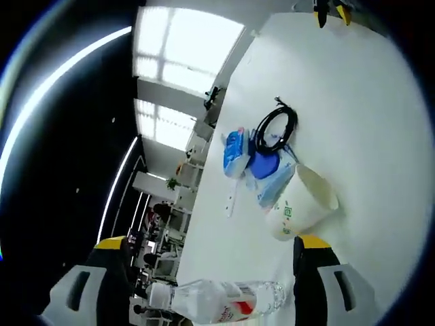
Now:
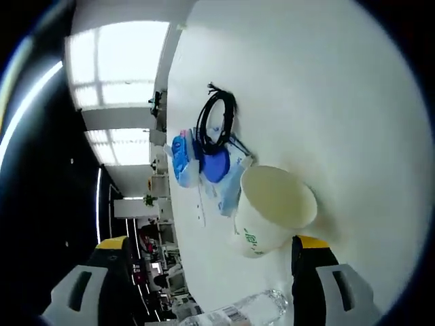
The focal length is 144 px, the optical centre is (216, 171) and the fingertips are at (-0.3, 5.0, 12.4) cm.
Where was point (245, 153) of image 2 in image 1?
[295, 160]
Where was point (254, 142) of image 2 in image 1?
[305, 154]
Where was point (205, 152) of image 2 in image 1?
[258, 151]
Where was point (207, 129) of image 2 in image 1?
[265, 134]
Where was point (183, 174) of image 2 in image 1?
[232, 163]
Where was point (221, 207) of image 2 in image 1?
[260, 198]
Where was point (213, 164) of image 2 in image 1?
[262, 163]
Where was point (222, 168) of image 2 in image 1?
[270, 168]
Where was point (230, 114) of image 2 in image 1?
[290, 127]
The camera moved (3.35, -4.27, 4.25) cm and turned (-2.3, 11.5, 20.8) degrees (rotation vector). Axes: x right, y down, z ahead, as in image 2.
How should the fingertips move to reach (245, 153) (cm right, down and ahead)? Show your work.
In image 1: (295, 160)
Lens distortion: too large to triangulate
Depth ≈ 20.1 cm
Right of the camera = (x - centre x) · depth / focal length = (245 - 216) · 20.1 / 144 = 4.0 cm
Down from the camera = (y - centre y) · depth / focal length = (153 - 171) · 20.1 / 144 = -2.5 cm
Offset = (right, down, depth) - fingertips = (4.0, -2.5, 20.1) - (-0.3, 5.0, 12.4) = (4.3, -7.5, 7.7) cm
Between the fingers? no
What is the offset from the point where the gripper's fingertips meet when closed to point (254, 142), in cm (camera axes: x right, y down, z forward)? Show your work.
In image 1: (305, 154)
Lens distortion: too large to triangulate
Depth ≈ 20.0 cm
Right of the camera ≈ 5.6 cm
Down from the camera ≈ -4.3 cm
Offset = (right, down, depth) - fingertips = (5.6, -4.3, 20.0) - (-0.3, 5.0, 12.4) = (5.9, -9.3, 7.6) cm
Between the fingers? no
